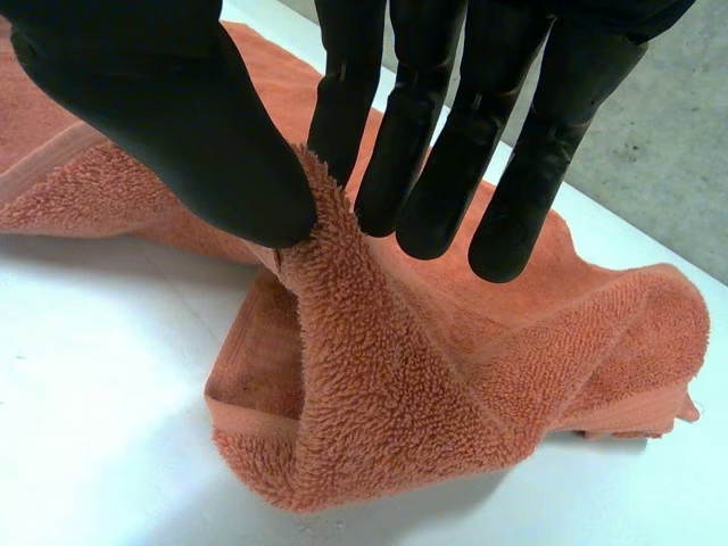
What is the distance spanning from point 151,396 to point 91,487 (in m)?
0.04

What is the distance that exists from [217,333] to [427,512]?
11.3 centimetres

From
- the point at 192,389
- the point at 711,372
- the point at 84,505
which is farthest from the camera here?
the point at 711,372

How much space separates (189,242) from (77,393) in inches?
3.26

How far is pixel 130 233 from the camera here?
0.21m

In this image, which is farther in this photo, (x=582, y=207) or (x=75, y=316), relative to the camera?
(x=582, y=207)

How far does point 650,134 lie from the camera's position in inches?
20.83

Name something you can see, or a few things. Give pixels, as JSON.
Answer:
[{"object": "towel", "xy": [387, 388]}]

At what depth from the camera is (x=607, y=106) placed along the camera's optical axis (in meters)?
0.55

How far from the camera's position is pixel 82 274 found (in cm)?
19.4

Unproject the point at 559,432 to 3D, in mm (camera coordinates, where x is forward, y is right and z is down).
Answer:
(234, 105, 86)

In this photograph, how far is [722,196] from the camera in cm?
50.2

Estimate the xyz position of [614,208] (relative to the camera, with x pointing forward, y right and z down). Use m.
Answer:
(0.574, 0.328, -0.078)

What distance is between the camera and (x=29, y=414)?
0.490ft

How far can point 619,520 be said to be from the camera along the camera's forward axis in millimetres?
208

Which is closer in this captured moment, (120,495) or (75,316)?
(120,495)

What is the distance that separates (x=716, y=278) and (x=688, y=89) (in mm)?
221

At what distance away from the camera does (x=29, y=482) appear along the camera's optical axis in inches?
5.35
